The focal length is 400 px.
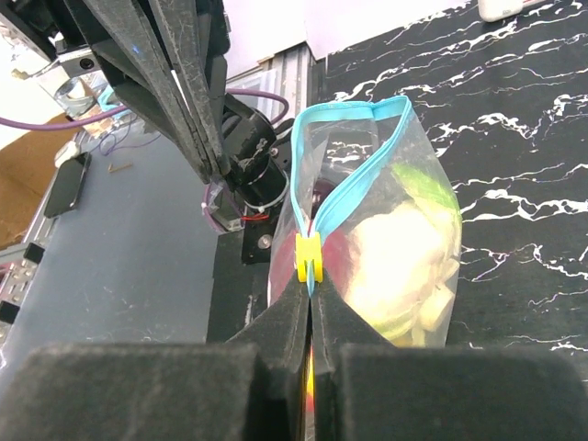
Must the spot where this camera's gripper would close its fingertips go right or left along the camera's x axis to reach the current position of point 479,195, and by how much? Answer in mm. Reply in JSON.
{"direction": "right", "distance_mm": 185}

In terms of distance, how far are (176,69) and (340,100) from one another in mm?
467

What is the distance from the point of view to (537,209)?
1.196ft

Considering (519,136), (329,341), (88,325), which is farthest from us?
(88,325)

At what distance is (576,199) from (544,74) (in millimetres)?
178

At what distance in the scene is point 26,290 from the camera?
2.231 feet

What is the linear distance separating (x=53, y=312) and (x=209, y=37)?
575 mm

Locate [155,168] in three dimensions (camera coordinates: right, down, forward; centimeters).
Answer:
(-23.8, -9.0, 70.2)

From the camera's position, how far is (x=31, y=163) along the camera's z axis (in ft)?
3.99

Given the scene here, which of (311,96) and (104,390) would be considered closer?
(104,390)

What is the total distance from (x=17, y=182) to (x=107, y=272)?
2.866 feet

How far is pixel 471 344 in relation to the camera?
32.9 centimetres

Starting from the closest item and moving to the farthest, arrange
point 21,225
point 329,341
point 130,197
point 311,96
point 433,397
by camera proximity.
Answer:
point 433,397
point 329,341
point 311,96
point 130,197
point 21,225

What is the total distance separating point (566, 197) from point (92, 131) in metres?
0.85

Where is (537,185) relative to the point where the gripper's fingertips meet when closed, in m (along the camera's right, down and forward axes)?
(0.233, -0.056, 0.229)

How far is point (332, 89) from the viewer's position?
60.7cm

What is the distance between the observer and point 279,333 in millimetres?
85

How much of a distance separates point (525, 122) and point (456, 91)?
0.10 m

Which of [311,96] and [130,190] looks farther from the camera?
[130,190]

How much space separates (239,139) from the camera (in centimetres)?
42.4

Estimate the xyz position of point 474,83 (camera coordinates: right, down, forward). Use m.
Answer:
(0.226, -0.172, 0.485)

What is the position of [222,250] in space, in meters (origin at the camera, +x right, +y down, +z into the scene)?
(-0.091, 0.039, 0.522)

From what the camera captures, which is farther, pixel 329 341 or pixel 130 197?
pixel 130 197

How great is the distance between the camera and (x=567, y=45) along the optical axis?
45.1 centimetres

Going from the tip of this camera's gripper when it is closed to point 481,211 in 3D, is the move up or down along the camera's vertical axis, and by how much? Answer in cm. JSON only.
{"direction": "up", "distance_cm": 2.9}

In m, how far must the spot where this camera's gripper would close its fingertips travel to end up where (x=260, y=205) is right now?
0.36

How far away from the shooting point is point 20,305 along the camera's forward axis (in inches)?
26.06
